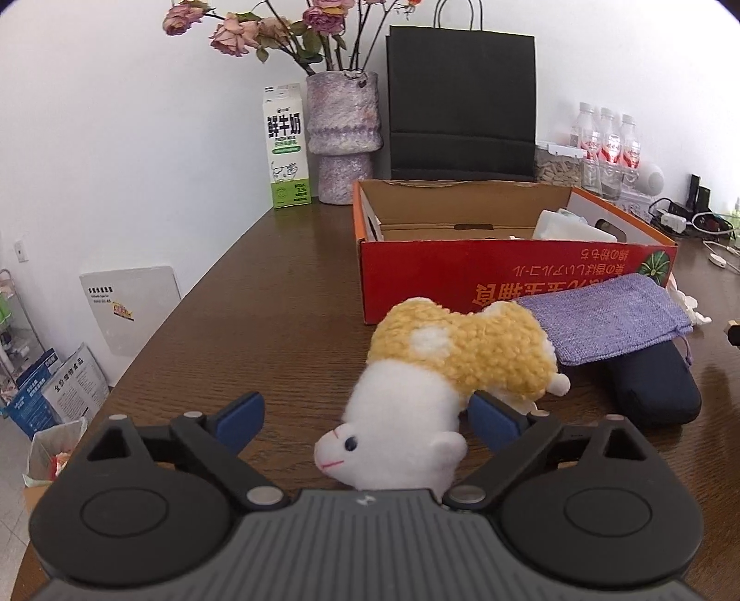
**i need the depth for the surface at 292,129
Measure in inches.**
21.1 inches.

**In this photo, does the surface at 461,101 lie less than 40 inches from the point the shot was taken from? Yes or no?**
Yes.

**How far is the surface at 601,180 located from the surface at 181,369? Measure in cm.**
66.5 centimetres.

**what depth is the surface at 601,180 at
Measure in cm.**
47.6 centimetres.

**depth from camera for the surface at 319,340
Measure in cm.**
26.1 centimetres.

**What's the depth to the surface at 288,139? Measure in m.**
0.543 metres.

